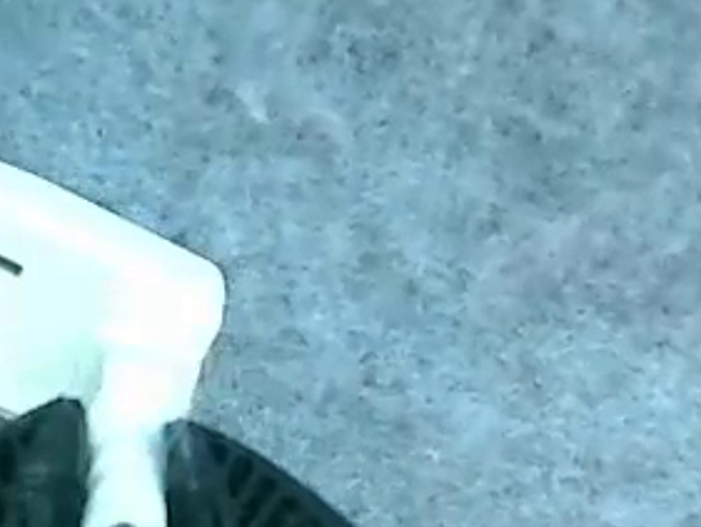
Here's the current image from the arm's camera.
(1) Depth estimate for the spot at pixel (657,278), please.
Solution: I'd say 14.0 centimeters.
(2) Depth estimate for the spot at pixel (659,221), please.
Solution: I'd say 13.7 centimeters.
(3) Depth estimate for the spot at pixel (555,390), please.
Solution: I'd say 14.5 centimeters.
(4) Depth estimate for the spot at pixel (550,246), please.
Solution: I'd say 13.7 centimeters.
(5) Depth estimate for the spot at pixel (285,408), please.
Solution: I'd say 14.3 centimeters.
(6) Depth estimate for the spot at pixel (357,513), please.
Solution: I'd say 15.1 centimeters.
